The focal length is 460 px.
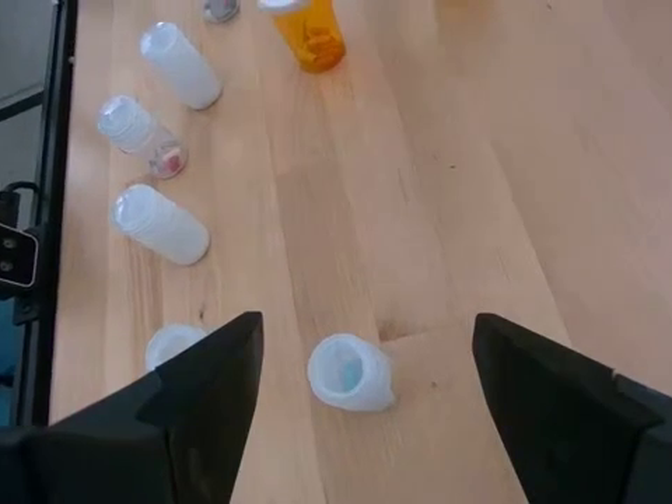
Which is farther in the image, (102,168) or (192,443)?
(102,168)

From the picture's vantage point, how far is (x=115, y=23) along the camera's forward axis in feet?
1.456

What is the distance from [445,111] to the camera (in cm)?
29.7

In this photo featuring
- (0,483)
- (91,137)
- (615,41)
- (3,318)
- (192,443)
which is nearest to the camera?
(0,483)

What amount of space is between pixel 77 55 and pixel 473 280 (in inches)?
17.28

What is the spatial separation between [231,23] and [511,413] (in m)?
0.398

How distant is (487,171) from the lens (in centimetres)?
27.4

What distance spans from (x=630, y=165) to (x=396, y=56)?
168 mm

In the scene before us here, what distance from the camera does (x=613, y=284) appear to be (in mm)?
233

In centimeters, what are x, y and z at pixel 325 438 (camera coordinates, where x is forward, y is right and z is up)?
(24.8, -0.6, -10.2)

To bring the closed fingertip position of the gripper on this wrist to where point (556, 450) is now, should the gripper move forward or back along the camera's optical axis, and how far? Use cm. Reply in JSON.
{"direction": "back", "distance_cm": 3.3}

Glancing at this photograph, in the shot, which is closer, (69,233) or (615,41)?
(615,41)

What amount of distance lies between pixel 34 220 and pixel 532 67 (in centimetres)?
39.6

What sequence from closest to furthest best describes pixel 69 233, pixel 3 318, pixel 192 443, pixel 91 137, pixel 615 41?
pixel 192 443
pixel 615 41
pixel 69 233
pixel 91 137
pixel 3 318

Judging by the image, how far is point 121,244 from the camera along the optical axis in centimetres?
34.0

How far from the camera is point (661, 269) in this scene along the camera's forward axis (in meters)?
0.229

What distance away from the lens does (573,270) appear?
24.1 cm

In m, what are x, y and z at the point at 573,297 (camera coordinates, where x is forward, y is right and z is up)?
(0.236, 0.123, -0.024)

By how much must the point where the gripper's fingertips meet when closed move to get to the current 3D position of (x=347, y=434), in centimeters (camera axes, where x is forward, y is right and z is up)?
(13.6, -0.3, -8.0)

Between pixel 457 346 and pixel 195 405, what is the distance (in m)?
0.202

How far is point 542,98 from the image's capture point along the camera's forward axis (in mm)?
280

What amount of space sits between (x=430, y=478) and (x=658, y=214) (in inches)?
7.12

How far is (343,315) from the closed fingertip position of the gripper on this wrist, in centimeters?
16.1

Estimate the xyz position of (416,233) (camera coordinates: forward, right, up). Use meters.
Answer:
(0.274, 0.048, 0.011)

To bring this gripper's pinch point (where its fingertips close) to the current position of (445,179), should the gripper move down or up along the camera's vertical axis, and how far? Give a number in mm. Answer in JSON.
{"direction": "up", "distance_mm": 63}

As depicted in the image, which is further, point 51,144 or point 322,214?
point 51,144

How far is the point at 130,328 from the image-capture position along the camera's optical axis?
1.021ft
